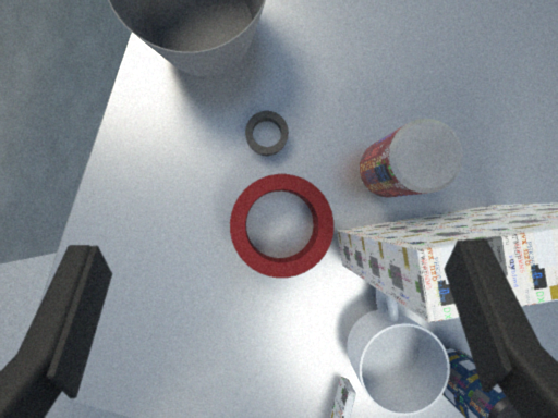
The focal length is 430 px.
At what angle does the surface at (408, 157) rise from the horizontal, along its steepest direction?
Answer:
around 0 deg
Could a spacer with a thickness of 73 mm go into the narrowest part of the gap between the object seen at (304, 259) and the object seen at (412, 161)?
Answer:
no
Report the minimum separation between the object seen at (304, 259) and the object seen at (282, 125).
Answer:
around 25 mm
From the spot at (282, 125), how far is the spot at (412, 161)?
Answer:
around 157 mm
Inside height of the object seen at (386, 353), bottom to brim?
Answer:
around 70 mm
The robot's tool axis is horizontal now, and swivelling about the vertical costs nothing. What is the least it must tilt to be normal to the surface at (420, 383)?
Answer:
around 2 deg
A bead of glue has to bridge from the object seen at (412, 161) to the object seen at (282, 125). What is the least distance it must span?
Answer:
around 87 mm
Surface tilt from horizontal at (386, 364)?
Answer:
around 0 deg
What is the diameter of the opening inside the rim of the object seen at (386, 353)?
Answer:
around 86 mm
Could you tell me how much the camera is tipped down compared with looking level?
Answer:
around 87 deg
